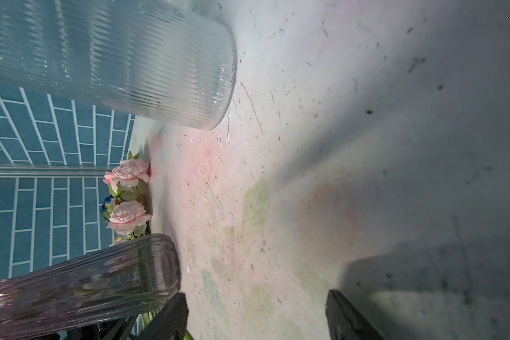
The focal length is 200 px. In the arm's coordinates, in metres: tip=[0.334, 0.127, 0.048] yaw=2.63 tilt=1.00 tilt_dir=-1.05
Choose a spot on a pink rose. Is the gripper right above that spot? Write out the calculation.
Pink rose: pixel (128, 217)
Where the gripper would land: (304, 276)
Error right in the image ≈ -0.387 m
Error up in the image ≈ -0.019 m (measured in the arm's xy plane; from this camera angle, the point appears above the landing spot)
Image right, in the arm's axes = (cos(yaw), sin(yaw)) = (cos(2.63), sin(2.63)) = (-0.872, 0.490)
Image up, in the arm's axes = (-sin(yaw), cos(yaw)) = (-0.490, -0.872)
Move = error right × image right + error up × image up = -0.387 × (-0.872, 0.490) + (-0.019) × (-0.490, -0.872) = (0.347, -0.173) m
Target = tip + move = (0.334, 0.127) + (0.347, -0.173) = (0.681, -0.046) m
Distance to move = √(0.347² + (-0.173)²) = 0.388 m
Lined up (within 0.02 m)? 0.388 ≥ 0.02, so no
